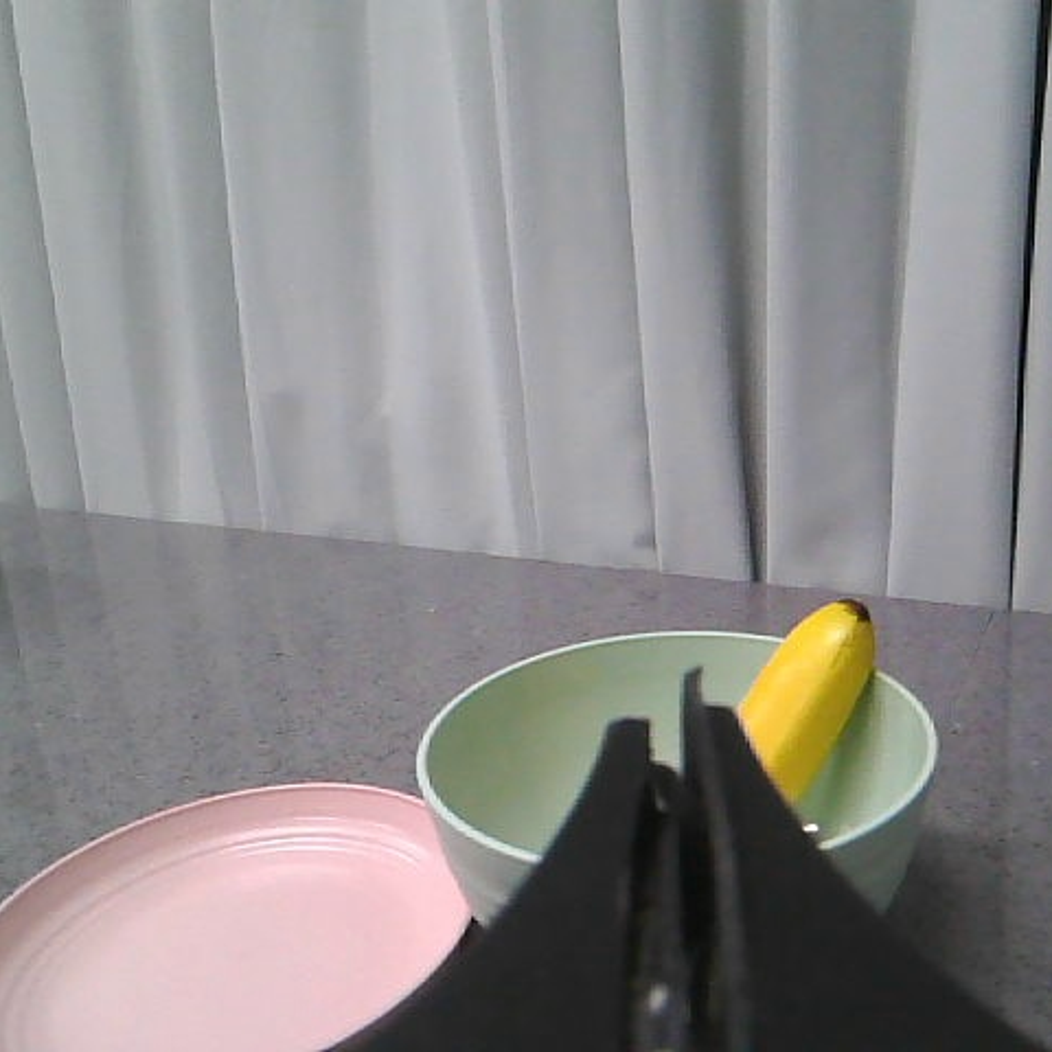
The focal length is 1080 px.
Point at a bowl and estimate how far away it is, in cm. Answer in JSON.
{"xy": [509, 750], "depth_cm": 47.1}
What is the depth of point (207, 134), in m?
0.985
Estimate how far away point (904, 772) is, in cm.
42.9
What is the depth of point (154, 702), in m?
0.704
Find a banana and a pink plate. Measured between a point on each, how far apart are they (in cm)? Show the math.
Banana: at (801, 700), depth ≈ 44.5 cm
Pink plate: at (259, 919), depth ≈ 47.0 cm
Offset across the image ≈ 25.1 cm
Depth offset = 47.0 − 44.5 = 2.5 cm
Total distance = √(offset across the image² + depth offset²) = √(25.1² + 2.5²) = 25.2 cm
